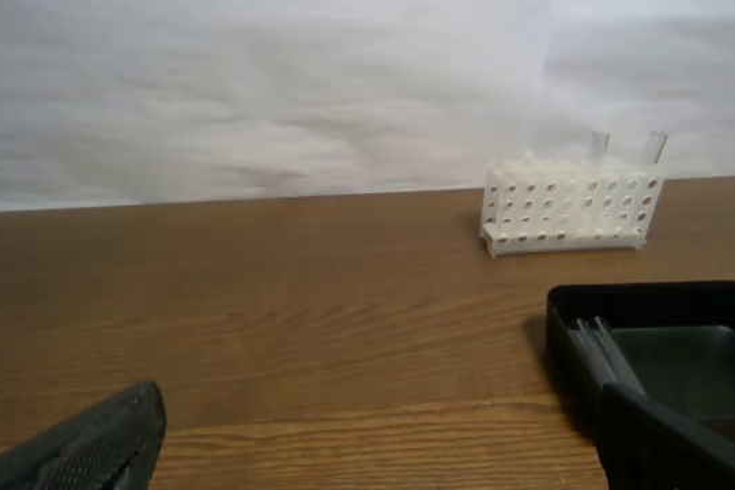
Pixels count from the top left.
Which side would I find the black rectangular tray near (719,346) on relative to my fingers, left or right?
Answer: right
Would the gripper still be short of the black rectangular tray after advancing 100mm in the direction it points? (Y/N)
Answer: Y
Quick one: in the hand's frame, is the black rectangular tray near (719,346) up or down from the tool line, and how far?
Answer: 159mm down
